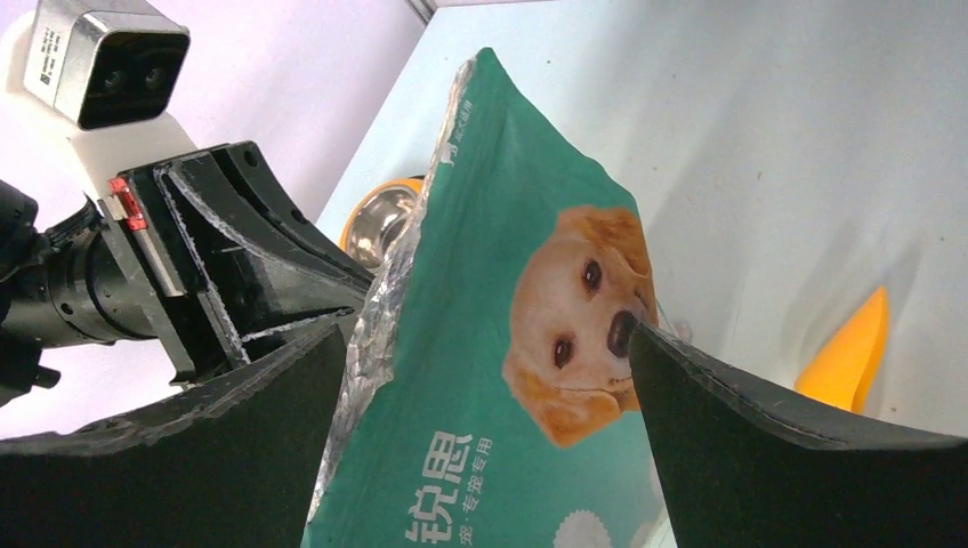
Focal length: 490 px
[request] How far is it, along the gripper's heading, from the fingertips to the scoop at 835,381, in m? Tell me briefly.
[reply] To be level with the scoop at 835,381, the gripper must still advance 0.078m.
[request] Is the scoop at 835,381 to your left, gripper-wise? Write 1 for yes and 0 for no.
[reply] 0
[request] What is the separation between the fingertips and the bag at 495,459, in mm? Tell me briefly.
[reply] The straight-line distance between the gripper tips and the bag at 495,459 is 69mm.
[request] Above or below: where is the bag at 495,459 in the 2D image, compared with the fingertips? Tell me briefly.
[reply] In the 2D image, the bag at 495,459 is below the fingertips.
